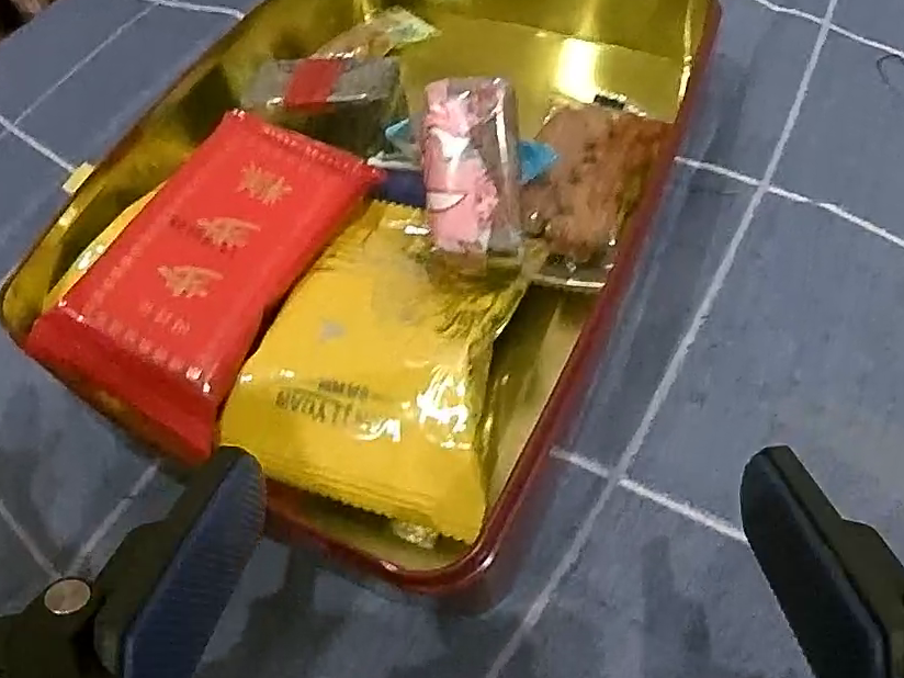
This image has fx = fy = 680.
In image coordinates, is the yellow packet at (x=386, y=393) located right or left of the brown biscuit pack?

left

To be horizontally centred in the wrist-camera photo, does the red packet at (x=222, y=248) need to move right or left?

right

The pink-wrapped snack wider than 0.04 m? Reply YES or NO.

NO

is the yellow packet at (x=386, y=393) left or right of the gold tin at (x=562, y=7) in this picture?

left

Camera-relative depth: does the gold tin at (x=562, y=7) move closer or farther to get to the pink-wrapped snack?

closer

What horizontal direction, left or right, takes the red packet at (x=222, y=248) to the pink-wrapped snack in this picture?

right

